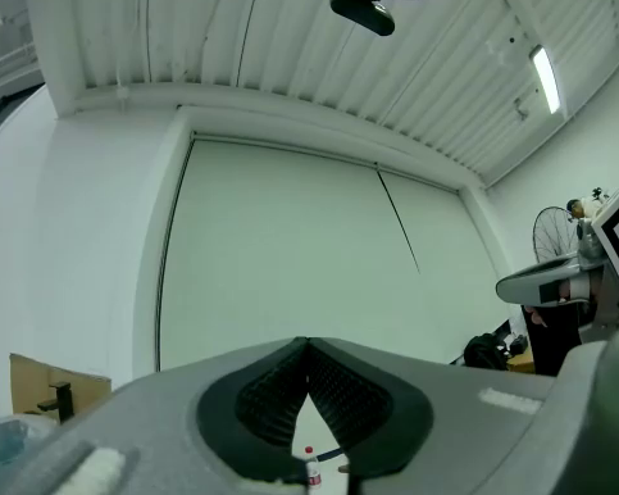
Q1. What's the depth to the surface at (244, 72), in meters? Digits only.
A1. 1.13

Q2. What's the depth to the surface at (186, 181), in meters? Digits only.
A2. 1.06

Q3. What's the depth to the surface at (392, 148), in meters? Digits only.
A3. 1.82

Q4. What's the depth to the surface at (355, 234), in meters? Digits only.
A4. 1.36

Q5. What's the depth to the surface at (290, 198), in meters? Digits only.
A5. 1.29

